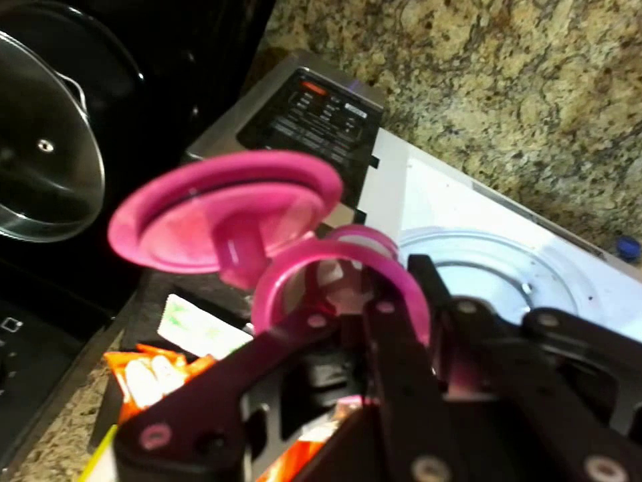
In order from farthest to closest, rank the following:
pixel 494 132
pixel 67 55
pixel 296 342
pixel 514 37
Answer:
pixel 494 132
pixel 514 37
pixel 67 55
pixel 296 342

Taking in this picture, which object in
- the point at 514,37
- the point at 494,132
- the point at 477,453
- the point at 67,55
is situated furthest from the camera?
the point at 494,132

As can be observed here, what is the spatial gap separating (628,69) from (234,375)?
19.48 inches

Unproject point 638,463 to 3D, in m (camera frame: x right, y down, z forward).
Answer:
(0.046, 0.032, 0.072)

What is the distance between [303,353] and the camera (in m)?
0.11

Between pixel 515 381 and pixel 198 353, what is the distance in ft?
0.86

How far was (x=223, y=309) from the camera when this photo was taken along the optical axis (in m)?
0.30

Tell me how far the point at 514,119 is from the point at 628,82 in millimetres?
100

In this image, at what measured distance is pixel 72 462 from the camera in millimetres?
544

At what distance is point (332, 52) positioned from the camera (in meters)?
0.49

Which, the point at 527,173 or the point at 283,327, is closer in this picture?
the point at 283,327

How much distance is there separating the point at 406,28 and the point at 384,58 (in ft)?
0.11

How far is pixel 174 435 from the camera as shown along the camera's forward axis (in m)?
0.08

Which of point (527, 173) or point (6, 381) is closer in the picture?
point (6, 381)

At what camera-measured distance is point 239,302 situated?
11.71 inches

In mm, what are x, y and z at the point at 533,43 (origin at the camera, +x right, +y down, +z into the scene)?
(194, -181, 453)

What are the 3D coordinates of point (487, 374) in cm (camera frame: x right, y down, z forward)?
(3.5, 2.8, 10.2)

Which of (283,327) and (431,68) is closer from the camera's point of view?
(283,327)

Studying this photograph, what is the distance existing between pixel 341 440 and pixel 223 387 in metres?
0.03

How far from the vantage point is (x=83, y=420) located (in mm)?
533

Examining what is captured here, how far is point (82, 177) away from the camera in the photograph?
456 mm

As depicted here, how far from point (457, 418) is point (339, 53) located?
0.45 m

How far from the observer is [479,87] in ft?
1.58
